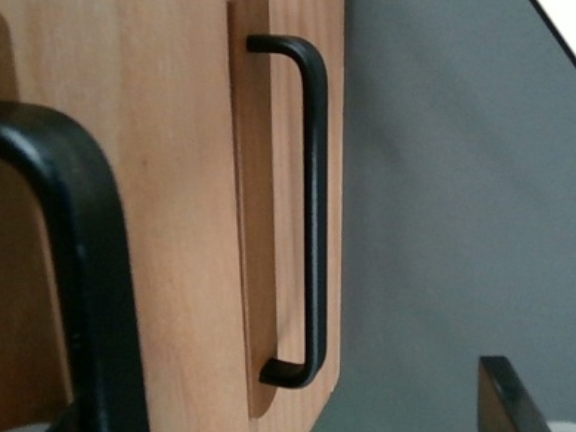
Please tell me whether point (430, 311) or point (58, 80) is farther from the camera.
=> Point (430, 311).
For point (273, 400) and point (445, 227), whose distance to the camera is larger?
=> Point (445, 227).
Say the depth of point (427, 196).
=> Approx. 37 cm.
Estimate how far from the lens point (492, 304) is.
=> Approx. 37 cm.
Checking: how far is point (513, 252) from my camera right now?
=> Approx. 35 cm.
